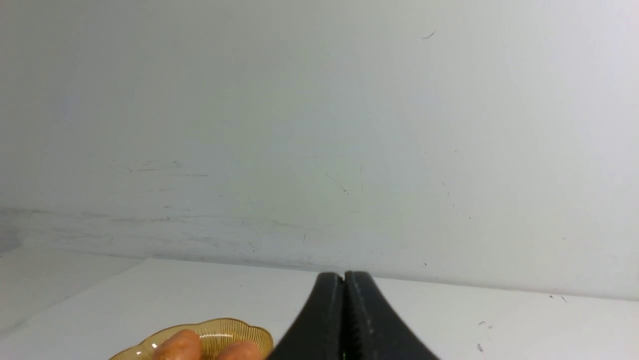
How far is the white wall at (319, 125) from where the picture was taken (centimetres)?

Approximately 82.7 cm.

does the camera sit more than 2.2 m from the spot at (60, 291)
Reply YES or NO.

NO

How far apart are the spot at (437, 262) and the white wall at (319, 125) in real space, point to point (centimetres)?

About 33.5 cm, straight-line.

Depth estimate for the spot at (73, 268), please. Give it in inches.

About 41.9 in.

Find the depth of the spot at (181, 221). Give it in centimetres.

Estimated at 98.5 cm.

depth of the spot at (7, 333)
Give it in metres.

I'd estimate 0.804 m.

